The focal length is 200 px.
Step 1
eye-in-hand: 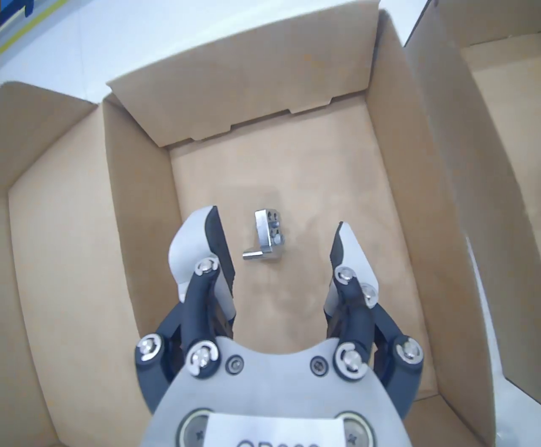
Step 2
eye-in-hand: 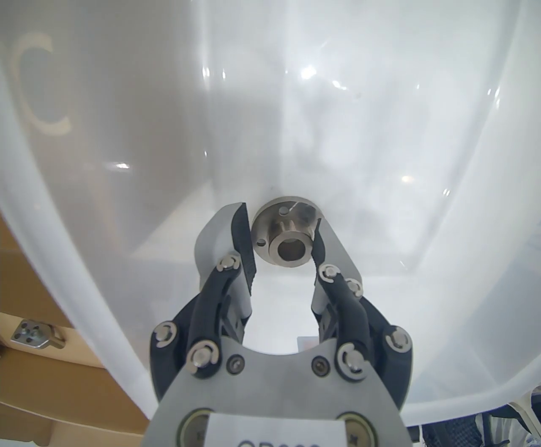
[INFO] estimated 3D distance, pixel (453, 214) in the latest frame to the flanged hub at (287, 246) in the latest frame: 128 mm
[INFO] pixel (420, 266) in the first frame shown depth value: 156 mm
